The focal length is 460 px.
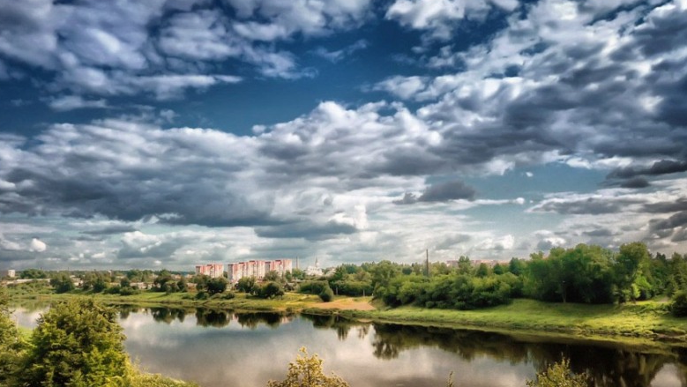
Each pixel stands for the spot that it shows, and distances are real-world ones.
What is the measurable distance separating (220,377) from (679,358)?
38201 millimetres

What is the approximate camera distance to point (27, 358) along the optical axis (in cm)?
1843

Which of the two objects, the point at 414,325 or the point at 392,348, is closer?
the point at 392,348

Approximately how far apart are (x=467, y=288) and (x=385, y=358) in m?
33.9

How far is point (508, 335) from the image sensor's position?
54.7m

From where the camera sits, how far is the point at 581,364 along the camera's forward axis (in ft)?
126

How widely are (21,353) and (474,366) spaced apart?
32353 mm

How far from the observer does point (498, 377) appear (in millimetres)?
34666

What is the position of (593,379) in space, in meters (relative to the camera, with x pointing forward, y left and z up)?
(33.90, -18.03, -13.49)

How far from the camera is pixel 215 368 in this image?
1569 inches

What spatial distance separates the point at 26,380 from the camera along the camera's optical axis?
1821 cm

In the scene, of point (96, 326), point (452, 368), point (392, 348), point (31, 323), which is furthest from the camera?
point (31, 323)

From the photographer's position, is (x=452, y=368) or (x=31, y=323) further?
(x=31, y=323)

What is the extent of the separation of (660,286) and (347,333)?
42.1m

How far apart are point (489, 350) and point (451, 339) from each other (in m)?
7.59

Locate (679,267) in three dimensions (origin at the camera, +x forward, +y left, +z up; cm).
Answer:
(6144, -4352, -966)

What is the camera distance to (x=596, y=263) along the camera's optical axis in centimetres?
5989

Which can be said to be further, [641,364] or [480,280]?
[480,280]

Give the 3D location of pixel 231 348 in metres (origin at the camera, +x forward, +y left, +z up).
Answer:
(50.14, 12.33, -17.09)

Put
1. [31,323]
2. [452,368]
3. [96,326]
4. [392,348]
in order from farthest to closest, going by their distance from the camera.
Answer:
[31,323], [392,348], [452,368], [96,326]

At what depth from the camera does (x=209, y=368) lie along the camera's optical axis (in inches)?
1557

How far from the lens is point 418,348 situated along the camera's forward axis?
48311 mm

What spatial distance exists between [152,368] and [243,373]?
902 centimetres
